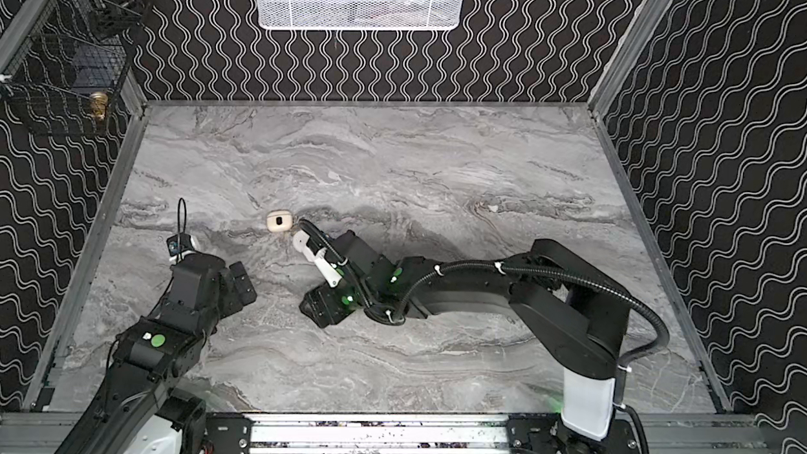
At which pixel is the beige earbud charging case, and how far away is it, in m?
(277, 222), 0.992 m
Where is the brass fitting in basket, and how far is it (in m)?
(99, 99), 0.833 m
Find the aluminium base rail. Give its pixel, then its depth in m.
(282, 445), 0.772 m
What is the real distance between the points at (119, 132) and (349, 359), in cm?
78.6
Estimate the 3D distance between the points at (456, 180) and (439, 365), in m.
0.403
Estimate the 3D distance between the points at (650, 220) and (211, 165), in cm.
98.6
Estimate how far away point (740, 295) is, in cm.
80.9
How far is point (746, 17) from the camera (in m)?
0.794
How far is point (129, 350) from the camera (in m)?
0.562
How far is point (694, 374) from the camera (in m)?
0.831
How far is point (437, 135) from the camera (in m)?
1.171
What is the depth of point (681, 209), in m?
0.955
